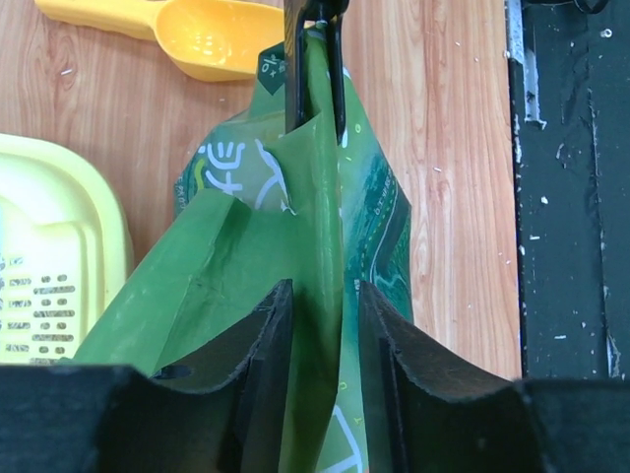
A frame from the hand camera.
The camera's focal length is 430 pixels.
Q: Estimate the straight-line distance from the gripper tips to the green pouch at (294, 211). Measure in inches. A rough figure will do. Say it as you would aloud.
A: one inch
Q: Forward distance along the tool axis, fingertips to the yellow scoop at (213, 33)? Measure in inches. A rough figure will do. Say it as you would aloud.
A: ten inches
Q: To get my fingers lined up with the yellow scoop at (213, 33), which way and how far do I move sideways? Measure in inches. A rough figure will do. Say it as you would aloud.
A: three inches to the left
